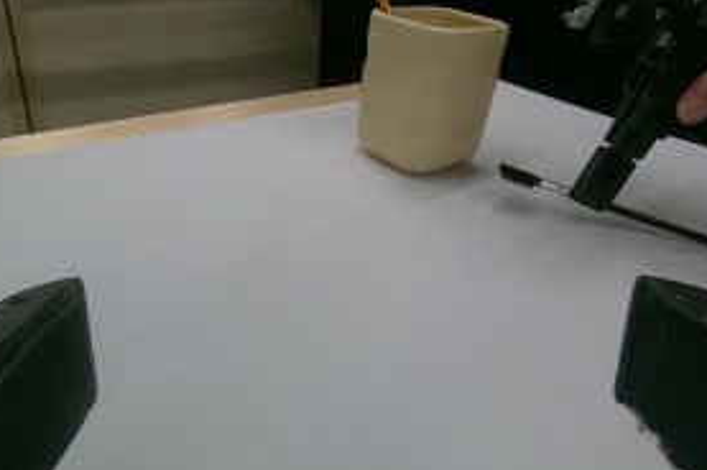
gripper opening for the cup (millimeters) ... 97
